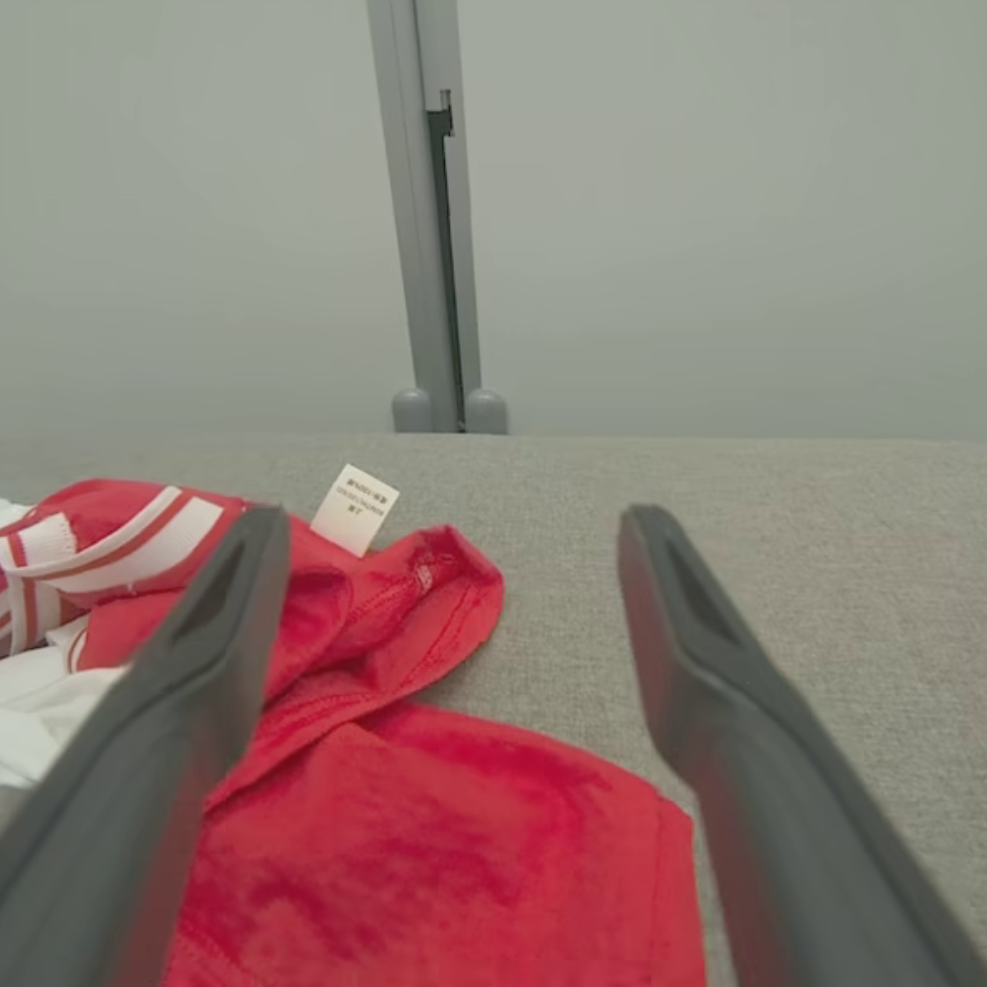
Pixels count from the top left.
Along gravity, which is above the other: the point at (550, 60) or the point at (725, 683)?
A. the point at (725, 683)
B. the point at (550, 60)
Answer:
B. the point at (550, 60)
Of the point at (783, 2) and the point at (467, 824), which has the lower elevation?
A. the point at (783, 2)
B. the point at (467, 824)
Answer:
B. the point at (467, 824)
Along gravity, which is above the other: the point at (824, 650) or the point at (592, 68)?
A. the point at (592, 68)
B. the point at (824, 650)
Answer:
A. the point at (592, 68)
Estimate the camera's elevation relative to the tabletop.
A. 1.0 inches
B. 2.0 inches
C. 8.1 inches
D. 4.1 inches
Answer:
C. 8.1 inches
